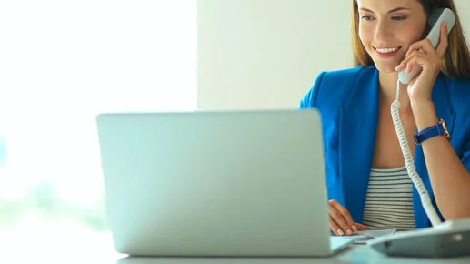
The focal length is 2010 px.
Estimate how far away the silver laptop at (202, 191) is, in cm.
303.7
